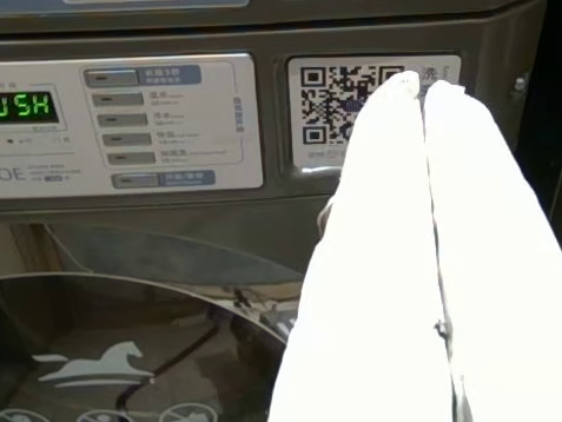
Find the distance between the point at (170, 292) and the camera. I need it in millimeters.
610 mm
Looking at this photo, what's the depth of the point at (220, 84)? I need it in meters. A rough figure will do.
0.44 m
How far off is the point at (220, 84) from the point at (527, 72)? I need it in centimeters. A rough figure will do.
19 cm
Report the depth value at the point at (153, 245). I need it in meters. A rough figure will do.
0.56 m
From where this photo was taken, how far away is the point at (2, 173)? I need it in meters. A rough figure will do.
0.49 m
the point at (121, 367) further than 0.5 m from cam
Yes
